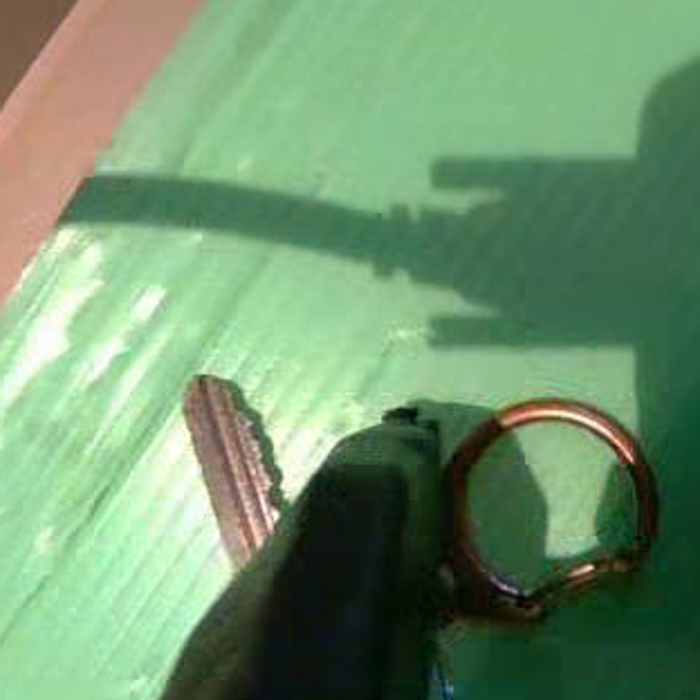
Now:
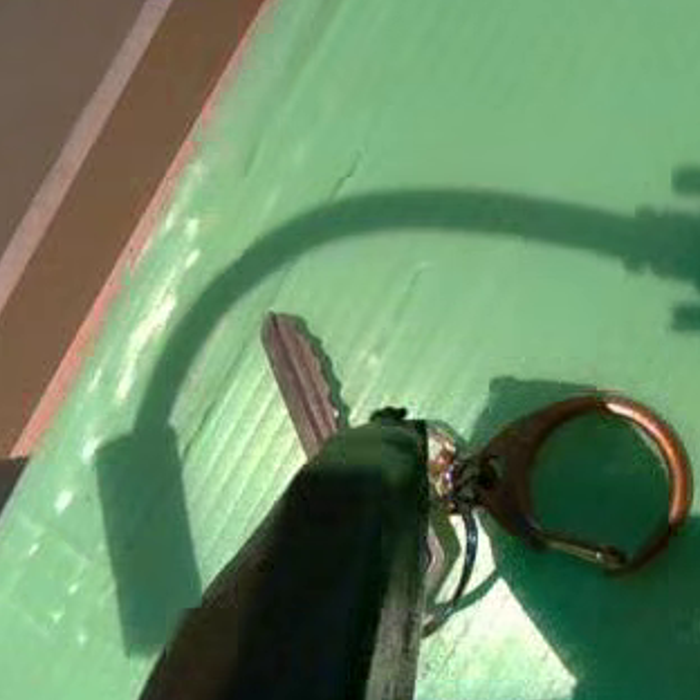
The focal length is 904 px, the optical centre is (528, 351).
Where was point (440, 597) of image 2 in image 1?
out of view
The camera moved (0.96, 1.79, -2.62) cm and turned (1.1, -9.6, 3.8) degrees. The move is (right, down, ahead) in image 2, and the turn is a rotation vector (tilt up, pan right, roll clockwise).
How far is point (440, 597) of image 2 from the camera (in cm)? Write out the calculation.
Match in image 1: out of view, so can't triangulate
Depth by eye ≈ 12.2 cm
